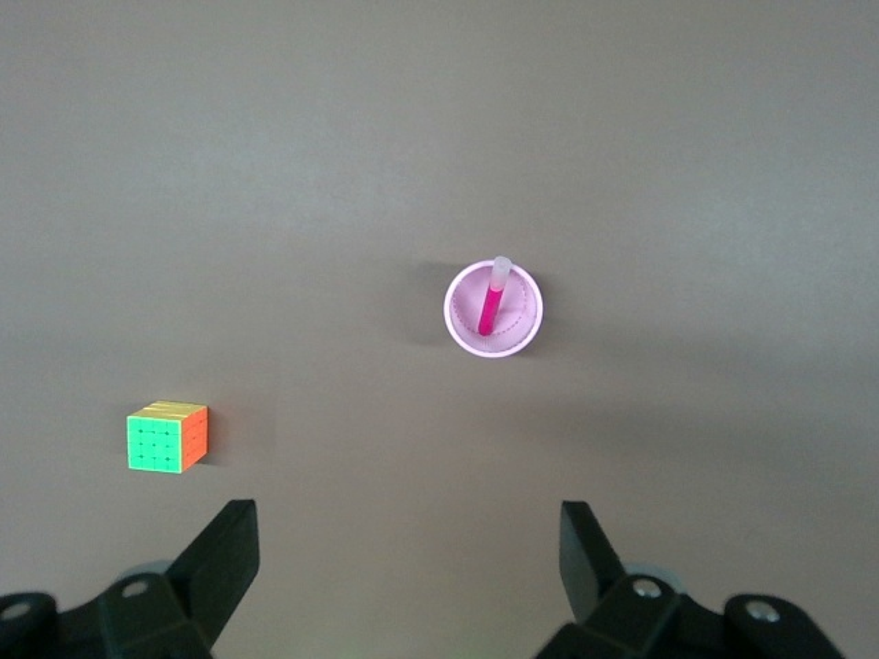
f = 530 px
How much should the hand move in the plane perpendicular to the gripper's axis to point right at the pink marker at (501, 267)? Tell me briefly.
About 0.061 metres right and 0.095 metres up.
Compute the distance along the gripper's forward axis from the finger tips to the pink cup at (519, 312). Tell me briefly.
About 0.421 metres, forward only.
which way to nudge the arm for the pink cup at (519, 312), left or right
Answer in a sentence.
That's right.
wrist cam: the pink cup at (519, 312) above or below the jaws' center line, how far
Answer in a sentence.
I'd say 0.050 metres up.
Is the pink marker at (501, 267) still farther away than 0.15 metres along the line the tool tip is pointing?
yep
